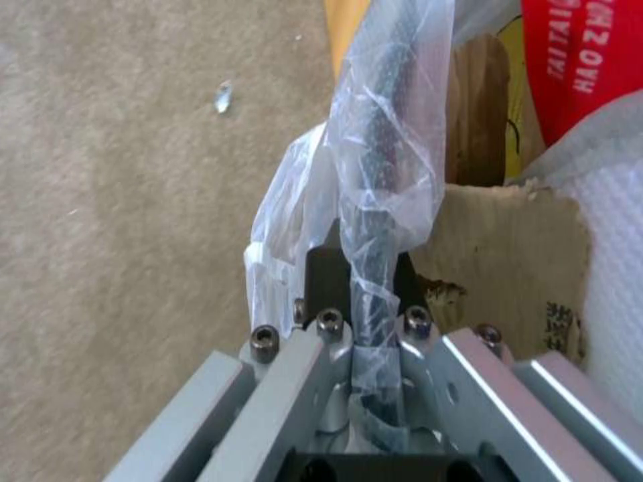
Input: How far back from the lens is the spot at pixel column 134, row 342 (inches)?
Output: 12.8 inches
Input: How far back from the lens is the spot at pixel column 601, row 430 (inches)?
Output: 2.6 inches
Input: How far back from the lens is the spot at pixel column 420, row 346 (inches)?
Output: 3.9 inches
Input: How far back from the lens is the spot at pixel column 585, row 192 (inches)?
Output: 6.0 inches
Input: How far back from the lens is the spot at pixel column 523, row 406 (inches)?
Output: 2.7 inches
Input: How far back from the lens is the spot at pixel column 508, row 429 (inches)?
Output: 2.7 inches
